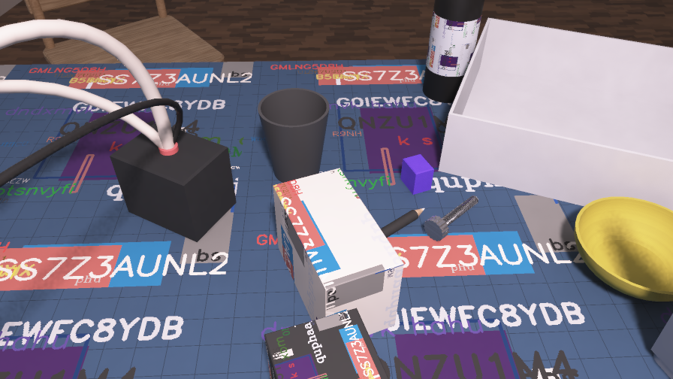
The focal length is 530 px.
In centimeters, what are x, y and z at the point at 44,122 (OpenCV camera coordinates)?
(-37.1, -8.5, 67.8)

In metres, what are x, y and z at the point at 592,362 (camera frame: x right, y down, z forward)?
(0.208, 0.140, 0.435)

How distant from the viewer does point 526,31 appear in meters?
0.735

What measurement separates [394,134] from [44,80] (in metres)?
0.500

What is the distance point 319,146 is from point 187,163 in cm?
14.2

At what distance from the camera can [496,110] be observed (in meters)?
0.707

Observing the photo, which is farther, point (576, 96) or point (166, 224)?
point (576, 96)

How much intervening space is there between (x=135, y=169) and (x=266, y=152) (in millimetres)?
175

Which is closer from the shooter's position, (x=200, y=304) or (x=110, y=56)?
(x=200, y=304)

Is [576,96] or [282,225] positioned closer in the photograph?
[282,225]

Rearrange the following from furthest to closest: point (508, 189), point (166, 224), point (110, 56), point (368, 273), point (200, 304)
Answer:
point (110, 56)
point (508, 189)
point (166, 224)
point (200, 304)
point (368, 273)

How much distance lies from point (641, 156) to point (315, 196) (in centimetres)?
31.9

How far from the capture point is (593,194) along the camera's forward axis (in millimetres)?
561

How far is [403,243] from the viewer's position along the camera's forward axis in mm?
530

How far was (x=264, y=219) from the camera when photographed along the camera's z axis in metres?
0.553

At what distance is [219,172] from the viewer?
521 mm

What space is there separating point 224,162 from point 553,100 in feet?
1.520

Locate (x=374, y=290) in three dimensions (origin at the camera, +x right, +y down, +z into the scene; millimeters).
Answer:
(29, 78, 411)

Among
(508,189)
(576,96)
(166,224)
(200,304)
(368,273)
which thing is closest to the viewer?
(368,273)

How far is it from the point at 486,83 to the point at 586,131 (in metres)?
0.153

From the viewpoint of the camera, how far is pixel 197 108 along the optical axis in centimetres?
70.6

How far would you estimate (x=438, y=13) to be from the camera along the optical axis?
65.8 cm

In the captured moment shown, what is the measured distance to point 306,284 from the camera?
444mm
